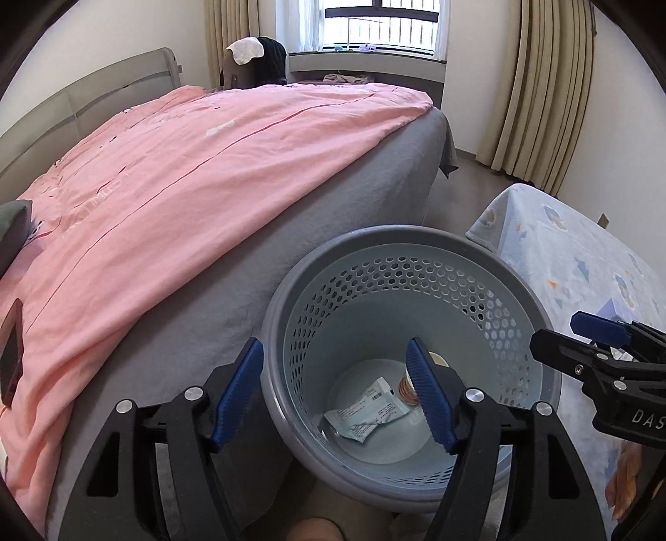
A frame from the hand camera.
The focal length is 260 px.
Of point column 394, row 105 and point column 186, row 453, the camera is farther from point column 394, row 105.
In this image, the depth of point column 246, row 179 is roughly 0.245 meters.
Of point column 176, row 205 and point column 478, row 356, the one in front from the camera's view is point column 176, row 205.
